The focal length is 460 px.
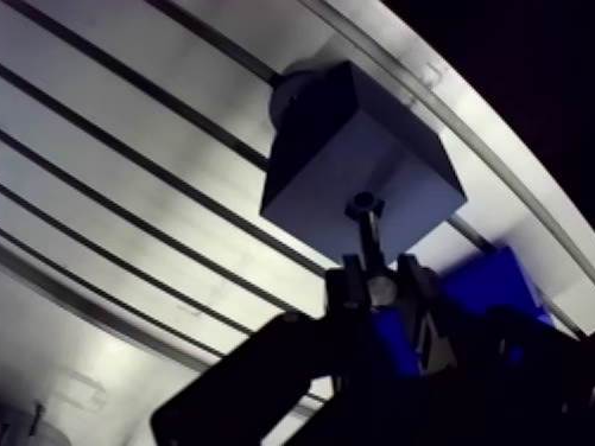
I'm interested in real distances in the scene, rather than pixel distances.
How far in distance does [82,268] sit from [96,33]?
0.207 meters

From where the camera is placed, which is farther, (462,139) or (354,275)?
(462,139)

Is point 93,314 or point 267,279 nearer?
point 267,279

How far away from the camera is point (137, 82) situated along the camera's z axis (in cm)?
26.0

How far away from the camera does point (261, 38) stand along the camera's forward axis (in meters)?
0.237

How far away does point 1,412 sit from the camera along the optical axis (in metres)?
0.529

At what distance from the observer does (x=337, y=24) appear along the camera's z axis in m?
0.236

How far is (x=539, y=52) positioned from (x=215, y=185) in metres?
1.117

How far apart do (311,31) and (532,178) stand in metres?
0.178

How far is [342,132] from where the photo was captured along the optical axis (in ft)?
0.640

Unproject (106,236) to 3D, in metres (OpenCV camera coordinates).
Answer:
(-0.149, 0.010, 0.334)

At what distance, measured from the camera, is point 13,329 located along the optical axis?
40.6 cm

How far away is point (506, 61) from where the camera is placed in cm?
107.2

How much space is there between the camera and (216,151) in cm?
28.4

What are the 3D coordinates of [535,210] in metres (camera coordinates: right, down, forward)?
(0.179, -0.010, 0.310)

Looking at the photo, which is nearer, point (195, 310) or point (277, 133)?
point (277, 133)

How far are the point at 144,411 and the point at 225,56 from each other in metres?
0.426

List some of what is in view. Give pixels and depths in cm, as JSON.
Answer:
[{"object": "bolt", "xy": [365, 237], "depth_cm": 19.1}]
